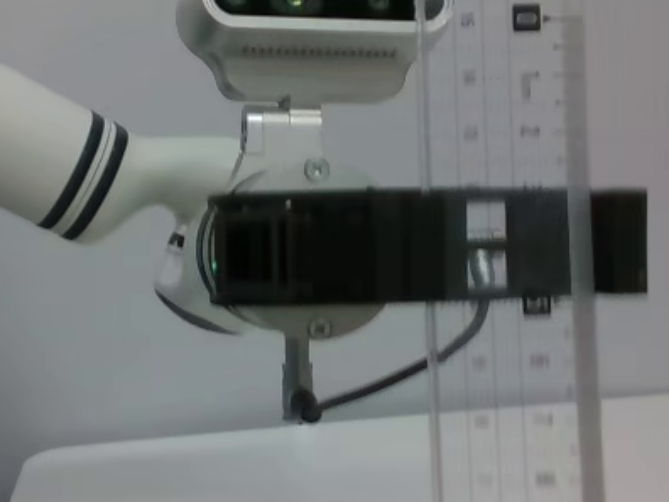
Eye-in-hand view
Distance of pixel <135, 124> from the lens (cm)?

75.7 centimetres.

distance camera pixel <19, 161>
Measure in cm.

43.8 centimetres.

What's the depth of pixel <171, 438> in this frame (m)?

0.797 metres.

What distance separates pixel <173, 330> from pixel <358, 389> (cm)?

15.7 centimetres.

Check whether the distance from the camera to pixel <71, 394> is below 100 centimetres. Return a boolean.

True

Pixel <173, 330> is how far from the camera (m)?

0.792 metres.

